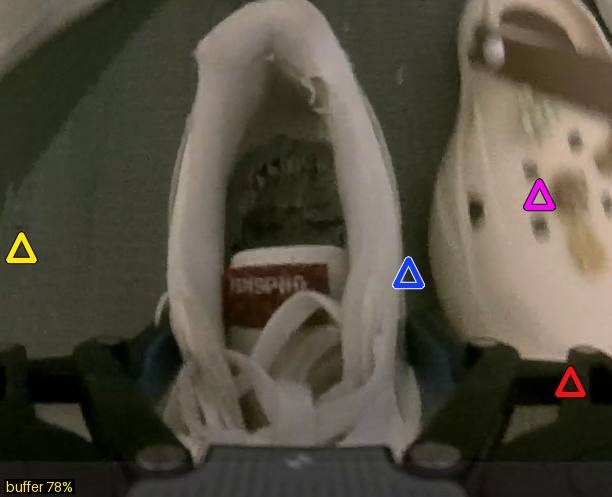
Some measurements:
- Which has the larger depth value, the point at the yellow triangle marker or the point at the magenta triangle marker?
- The point at the yellow triangle marker.
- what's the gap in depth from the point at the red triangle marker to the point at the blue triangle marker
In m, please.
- Approx. 0.165 m.
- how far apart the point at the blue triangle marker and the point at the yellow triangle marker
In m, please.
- Approx. 0.225 m.
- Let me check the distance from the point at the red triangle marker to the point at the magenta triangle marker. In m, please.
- Approx. 0.128 m.
